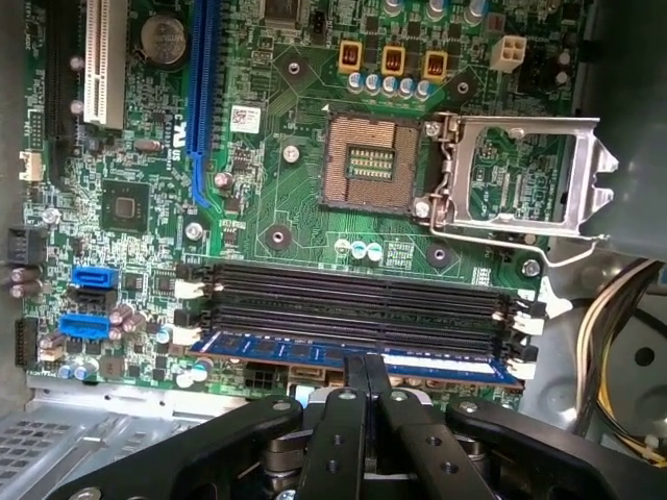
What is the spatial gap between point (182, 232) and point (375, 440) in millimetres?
127

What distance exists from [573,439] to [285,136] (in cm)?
15.3

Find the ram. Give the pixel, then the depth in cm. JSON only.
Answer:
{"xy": [438, 365], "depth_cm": 17.9}

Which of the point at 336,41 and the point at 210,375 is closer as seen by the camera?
the point at 336,41

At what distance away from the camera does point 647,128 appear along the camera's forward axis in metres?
0.148

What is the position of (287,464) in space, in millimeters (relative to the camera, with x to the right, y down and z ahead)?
(-12, 55, 107)

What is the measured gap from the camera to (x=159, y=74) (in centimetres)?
18.1

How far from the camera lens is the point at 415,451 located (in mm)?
87

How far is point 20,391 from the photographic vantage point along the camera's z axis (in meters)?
0.206

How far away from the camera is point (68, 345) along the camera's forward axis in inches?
7.75

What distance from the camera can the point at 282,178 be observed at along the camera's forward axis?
0.615ft

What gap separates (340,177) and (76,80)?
0.122 m

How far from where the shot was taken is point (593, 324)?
7.73 inches

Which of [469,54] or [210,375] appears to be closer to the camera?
[469,54]

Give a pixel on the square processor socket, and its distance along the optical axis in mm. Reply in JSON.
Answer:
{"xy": [372, 158], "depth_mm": 185}

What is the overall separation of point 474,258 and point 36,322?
211 millimetres

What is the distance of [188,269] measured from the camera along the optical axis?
0.175m

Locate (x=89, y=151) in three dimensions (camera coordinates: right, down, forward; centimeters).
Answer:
(-11.2, -4.7, 18.6)

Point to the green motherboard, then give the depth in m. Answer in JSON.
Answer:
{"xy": [282, 199], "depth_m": 0.189}
